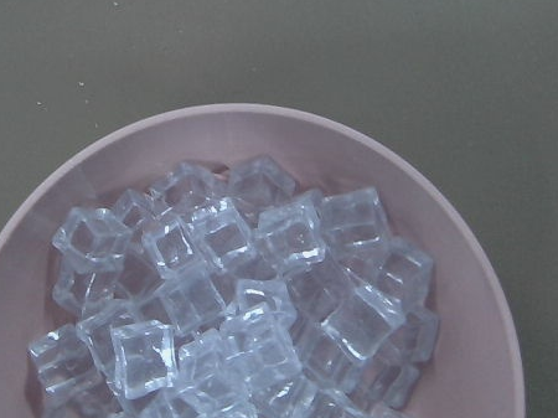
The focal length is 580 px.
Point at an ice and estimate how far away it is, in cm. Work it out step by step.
Location: (145, 342)
Edge pixels: (116, 362), (174, 356)
Size in the image = sqrt((174 - 116)^2 + (362 - 356)^2) = 58 px
Physical size: about 2.3 cm
Depth = focal length * physical size / size in the image = 580 * 2.3 / 58 = 23.0 cm
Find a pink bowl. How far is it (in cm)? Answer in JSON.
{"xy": [470, 388], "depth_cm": 22.2}
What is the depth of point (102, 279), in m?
0.246
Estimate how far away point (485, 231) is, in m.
0.307
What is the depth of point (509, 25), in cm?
32.7
